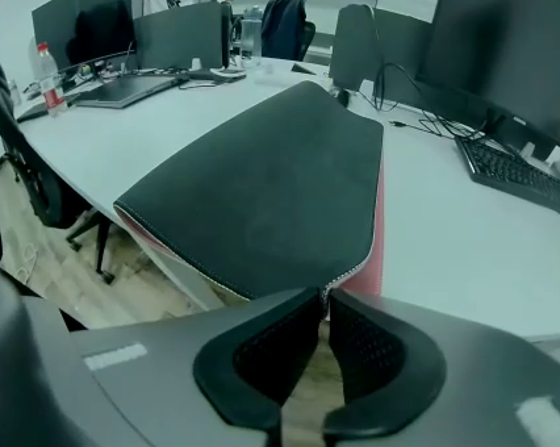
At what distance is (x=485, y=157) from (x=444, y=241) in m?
0.276

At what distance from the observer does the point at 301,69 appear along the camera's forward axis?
538 mm

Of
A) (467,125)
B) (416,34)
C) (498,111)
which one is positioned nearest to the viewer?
(498,111)

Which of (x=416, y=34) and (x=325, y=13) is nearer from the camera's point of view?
(x=416, y=34)

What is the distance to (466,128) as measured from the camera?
1.213ft

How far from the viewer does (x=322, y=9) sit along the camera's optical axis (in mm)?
2018

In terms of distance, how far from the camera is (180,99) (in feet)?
1.370

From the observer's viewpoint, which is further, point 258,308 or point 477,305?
point 477,305

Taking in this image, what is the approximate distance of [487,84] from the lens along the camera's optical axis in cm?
20.9

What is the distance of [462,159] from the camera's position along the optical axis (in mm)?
269

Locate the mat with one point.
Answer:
(263,183)

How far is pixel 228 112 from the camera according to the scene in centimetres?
36.3

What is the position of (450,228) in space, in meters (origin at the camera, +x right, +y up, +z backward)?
(0.189, -0.012, -0.172)

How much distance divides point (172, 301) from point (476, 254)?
1.088 m

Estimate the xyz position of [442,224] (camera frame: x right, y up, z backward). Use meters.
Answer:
(0.181, -0.007, -0.176)

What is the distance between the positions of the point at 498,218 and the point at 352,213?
0.768 ft

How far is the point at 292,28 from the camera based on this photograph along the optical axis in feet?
3.055

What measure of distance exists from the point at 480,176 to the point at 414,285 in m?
0.263
